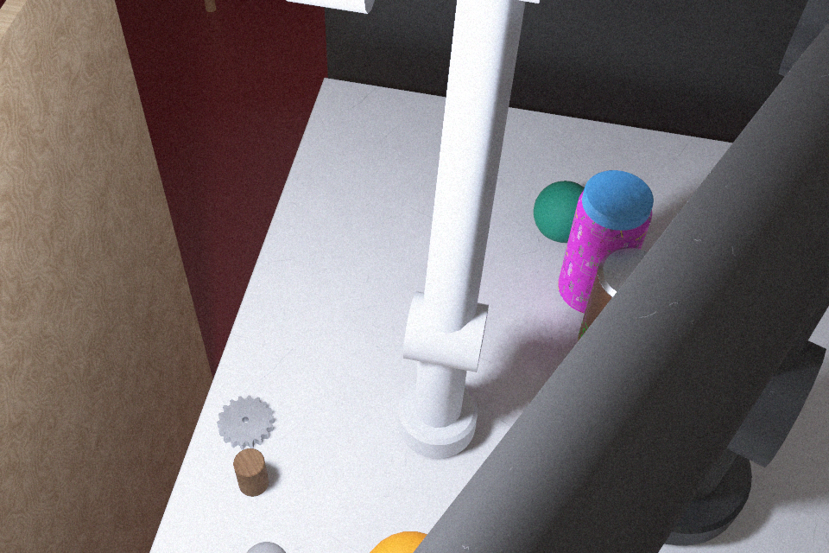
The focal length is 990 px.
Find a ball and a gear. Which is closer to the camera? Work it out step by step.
Ball: pixel (557, 209), depth ~ 103.5 cm
Gear: pixel (249, 429), depth ~ 92.6 cm
Depths: 92.6 < 103.5
Closer to the camera: gear
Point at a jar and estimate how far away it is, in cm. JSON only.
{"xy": [603, 230], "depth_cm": 91.9}
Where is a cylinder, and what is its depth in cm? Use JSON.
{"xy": [250, 472], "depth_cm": 86.4}
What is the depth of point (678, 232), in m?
0.46
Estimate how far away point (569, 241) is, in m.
0.98
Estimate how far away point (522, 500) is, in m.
0.38
